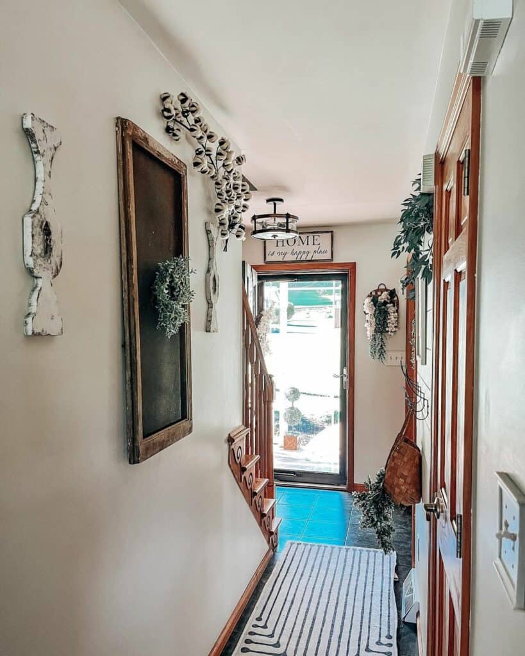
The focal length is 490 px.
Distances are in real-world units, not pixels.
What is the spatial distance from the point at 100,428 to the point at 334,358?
145 inches

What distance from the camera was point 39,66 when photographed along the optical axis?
112cm

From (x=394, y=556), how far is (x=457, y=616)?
2487 millimetres

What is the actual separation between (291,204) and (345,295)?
4.27 feet

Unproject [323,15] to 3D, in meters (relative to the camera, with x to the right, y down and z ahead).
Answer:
(0.19, -0.96, 1.51)

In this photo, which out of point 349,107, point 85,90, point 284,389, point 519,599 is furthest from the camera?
point 284,389

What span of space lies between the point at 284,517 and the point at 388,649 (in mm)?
1760

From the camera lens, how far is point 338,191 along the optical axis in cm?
348

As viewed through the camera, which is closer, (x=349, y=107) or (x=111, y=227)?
(x=111, y=227)

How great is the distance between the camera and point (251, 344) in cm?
305

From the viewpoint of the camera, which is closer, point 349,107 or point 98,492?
point 98,492

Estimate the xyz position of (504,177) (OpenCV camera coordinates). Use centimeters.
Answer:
(38, -24, 78)

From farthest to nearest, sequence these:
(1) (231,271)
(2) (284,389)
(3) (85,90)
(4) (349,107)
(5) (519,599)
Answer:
1. (2) (284,389)
2. (1) (231,271)
3. (4) (349,107)
4. (3) (85,90)
5. (5) (519,599)

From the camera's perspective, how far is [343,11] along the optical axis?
1490mm

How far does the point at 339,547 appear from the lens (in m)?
3.53

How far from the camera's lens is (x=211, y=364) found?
231 cm

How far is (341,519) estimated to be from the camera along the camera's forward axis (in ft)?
13.2

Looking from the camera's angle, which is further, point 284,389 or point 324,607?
point 284,389

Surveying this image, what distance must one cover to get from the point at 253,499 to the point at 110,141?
7.18 feet

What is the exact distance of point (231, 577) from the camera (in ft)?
8.34

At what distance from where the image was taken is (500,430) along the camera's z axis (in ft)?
2.53

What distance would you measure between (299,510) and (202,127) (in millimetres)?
3334

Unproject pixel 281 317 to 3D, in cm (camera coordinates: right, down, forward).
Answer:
(19, -11, 499)
